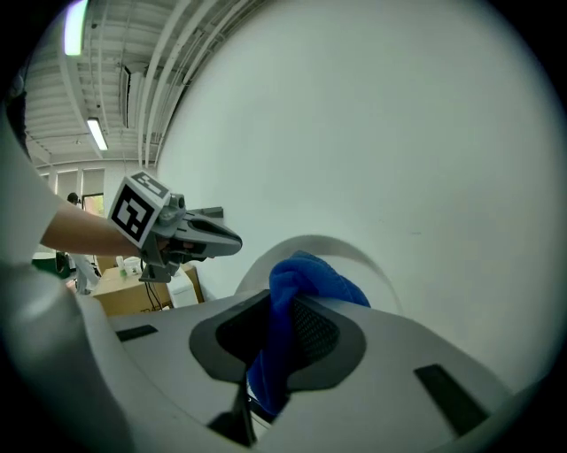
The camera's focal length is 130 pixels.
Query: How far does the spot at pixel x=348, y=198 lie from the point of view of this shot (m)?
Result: 0.24 m
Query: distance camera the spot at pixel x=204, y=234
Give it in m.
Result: 0.19 m
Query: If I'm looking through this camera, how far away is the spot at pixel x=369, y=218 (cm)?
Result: 22 cm
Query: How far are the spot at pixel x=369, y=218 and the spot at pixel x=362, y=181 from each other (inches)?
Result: 3 in
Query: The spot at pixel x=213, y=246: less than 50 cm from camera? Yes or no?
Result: yes
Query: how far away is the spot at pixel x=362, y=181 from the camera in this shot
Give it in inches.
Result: 9 in
